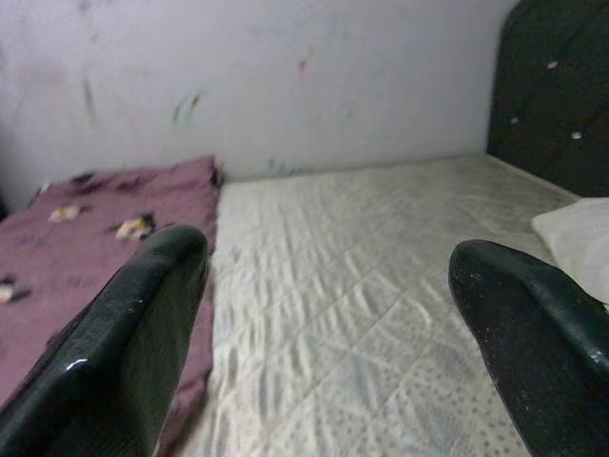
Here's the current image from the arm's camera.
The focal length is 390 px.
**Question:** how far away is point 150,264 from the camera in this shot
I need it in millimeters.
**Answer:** Its depth is about 75 millimeters.

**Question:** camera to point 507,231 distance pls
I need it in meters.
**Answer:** The camera is 0.942 meters from point 507,231.

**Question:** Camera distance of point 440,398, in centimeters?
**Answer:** Roughly 53.3 centimeters.

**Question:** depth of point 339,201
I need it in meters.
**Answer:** About 1.181 meters from the camera.

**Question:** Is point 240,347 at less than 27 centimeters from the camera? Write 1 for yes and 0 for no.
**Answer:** 0

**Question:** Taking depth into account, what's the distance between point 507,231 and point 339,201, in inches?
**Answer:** Around 18.4 inches.

